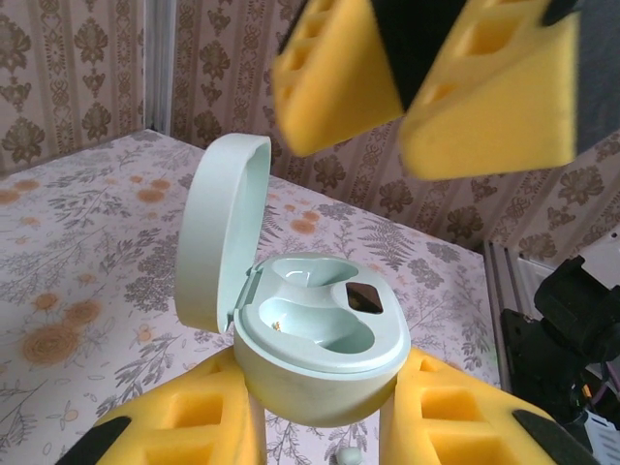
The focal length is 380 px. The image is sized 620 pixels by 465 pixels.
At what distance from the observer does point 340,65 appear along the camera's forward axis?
12.9cm

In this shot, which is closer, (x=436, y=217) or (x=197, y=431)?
(x=197, y=431)

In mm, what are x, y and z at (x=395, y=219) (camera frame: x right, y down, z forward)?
(167, -28, 766)

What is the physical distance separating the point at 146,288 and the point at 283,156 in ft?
1.451

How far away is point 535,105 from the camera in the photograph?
7.9 centimetres

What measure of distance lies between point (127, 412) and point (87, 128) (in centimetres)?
75.3

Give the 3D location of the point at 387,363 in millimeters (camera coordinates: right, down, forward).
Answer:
(14, 25, 73)

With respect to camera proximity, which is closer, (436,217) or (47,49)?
(47,49)

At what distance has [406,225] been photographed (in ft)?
2.509

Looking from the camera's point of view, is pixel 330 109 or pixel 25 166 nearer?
pixel 330 109

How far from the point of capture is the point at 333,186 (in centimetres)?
77.5

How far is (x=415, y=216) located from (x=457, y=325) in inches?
11.65

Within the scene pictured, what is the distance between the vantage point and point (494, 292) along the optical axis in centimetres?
58.5

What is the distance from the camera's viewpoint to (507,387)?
0.427 metres

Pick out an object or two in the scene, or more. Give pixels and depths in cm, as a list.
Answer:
- mint-green charging case [320, 349]: 7.2 cm

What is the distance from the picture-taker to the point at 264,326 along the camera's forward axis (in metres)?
0.076

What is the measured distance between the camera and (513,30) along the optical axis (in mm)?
80

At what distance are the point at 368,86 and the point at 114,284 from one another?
1.245 ft
